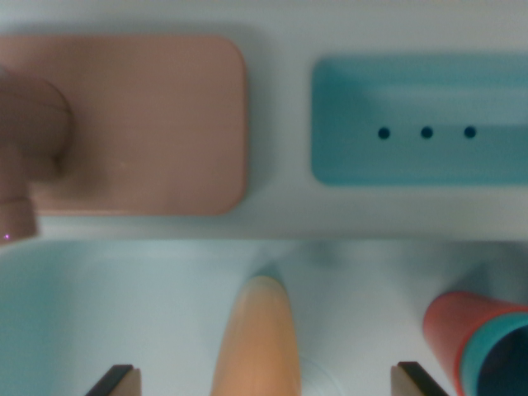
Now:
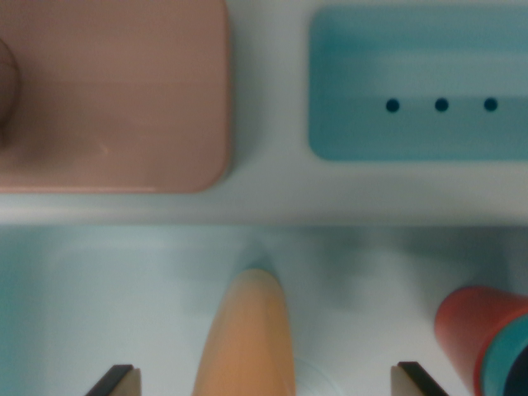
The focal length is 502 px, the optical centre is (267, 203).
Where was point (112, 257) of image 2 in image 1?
[135, 266]
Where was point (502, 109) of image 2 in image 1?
[480, 136]
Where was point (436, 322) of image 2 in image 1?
[424, 322]
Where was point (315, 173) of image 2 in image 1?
[317, 197]
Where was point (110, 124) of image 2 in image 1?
[147, 158]
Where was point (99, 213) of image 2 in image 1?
[134, 231]
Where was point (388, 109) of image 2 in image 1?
[380, 136]
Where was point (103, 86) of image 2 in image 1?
[142, 127]
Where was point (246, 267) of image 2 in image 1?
[255, 275]
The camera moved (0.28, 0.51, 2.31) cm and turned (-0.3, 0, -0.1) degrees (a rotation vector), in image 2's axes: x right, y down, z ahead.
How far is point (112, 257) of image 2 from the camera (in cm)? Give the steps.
Same point in image 1: (135, 266)
Lens distortion: small
Corrected for the turn = (135, 266) rotated by (0.3, 0, 0.1) degrees = (135, 263)
Shift in x = 135 - 112 = 23 px
Pixels from centre = 135 - 267 = -132 px
Depth = (focal length * move right - pixels from centre * move ahead) / shift = (502 * 0.28 - (-132) * 2.31) / 23 = (140.56 - (-304.92)) / 23 = 445.48 / 23 = 19.4 cm
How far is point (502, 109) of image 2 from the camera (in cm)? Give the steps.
Same point in image 1: (480, 136)
Lens distortion: small
Corrected for the turn = (480, 136) rotated by (0.3, 0, 0.1) degrees = (480, 134)
Shift in y = 134 - 109 = 25 px
Pixels from centre = 134 - 203 = -69 px
Depth = (focal length * move down - pixels from centre * move ahead) / shift = (502 * 0.51 - (-69) * 2.31) / 25 = (256.02 - (-159.39)) / 25 = 415.41 / 25 = 16.6 cm
